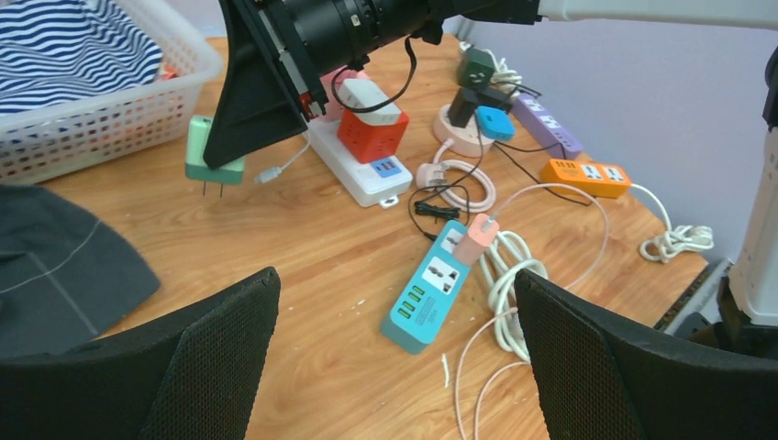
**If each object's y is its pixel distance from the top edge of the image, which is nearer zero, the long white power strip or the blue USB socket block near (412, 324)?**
the long white power strip

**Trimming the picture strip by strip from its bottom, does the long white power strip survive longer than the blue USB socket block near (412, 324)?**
yes

